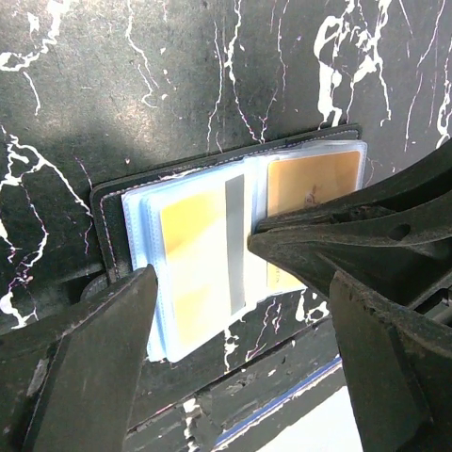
> With a tolerance of 0.028 m, is the gripper pointed at the black card holder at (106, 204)?
No.
> How deep is the black card holder relative to the fingertips, in the gripper's pointing direction?
Approx. 0.022 m.
